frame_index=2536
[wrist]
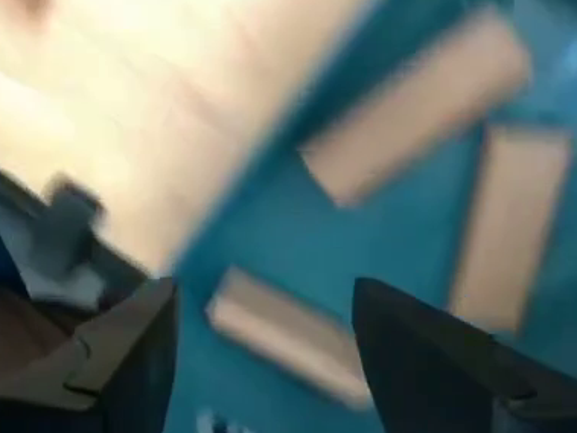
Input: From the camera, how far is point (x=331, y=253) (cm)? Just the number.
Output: 20.9
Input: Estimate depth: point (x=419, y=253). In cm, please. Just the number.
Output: 20.3
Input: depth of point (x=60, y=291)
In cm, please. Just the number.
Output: 24.0
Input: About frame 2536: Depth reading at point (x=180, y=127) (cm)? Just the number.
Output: 19.6
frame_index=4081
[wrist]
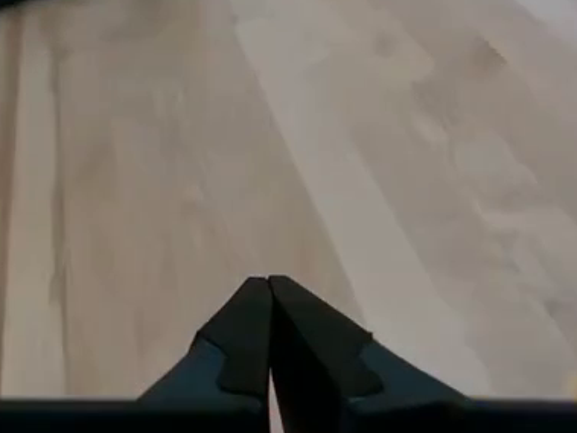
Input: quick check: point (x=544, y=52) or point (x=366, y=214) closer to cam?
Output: point (x=366, y=214)
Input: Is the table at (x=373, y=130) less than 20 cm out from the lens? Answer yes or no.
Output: no
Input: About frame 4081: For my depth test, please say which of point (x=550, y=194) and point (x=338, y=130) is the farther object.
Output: point (x=338, y=130)
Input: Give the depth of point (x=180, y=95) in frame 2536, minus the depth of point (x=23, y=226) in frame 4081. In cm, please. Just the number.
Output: -18.1
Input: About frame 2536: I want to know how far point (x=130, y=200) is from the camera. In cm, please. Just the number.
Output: 21.4
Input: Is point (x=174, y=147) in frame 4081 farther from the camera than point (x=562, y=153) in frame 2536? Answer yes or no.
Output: yes
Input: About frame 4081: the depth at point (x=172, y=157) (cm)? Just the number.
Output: 39.4
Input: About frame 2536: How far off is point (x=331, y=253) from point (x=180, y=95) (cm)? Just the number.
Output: 8.9
